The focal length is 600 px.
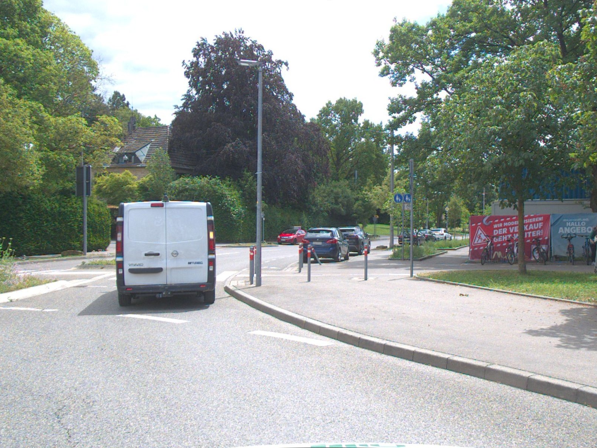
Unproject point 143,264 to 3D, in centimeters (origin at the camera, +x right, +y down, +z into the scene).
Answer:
(-278, 69, 1096)

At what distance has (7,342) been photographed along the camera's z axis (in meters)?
8.23

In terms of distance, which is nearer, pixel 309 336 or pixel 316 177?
pixel 309 336

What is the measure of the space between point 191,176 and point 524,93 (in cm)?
4723

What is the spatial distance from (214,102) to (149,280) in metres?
55.6

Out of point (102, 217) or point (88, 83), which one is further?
point (102, 217)

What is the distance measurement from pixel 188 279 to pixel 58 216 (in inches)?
1010

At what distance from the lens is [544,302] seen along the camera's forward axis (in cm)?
1027

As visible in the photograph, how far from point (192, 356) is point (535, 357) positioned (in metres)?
3.84

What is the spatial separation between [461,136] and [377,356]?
1112 cm

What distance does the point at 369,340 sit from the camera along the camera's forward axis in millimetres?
7530

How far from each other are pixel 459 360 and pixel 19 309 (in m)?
8.75

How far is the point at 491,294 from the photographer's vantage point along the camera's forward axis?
1153cm

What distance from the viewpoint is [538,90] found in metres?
15.7

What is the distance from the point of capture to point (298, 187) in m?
65.9

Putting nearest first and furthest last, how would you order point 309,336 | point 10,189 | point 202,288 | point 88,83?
1. point 309,336
2. point 202,288
3. point 10,189
4. point 88,83

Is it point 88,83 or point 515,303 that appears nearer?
point 515,303

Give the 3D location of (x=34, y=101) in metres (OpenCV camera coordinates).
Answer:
(-13.80, -6.13, 32.24)

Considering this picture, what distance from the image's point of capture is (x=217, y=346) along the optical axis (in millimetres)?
7801

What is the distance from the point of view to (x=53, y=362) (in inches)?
274

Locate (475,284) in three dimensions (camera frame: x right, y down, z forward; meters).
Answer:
(4.11, 1.33, 13.81)

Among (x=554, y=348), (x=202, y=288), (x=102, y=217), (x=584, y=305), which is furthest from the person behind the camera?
(x=102, y=217)

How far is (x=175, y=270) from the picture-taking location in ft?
36.3
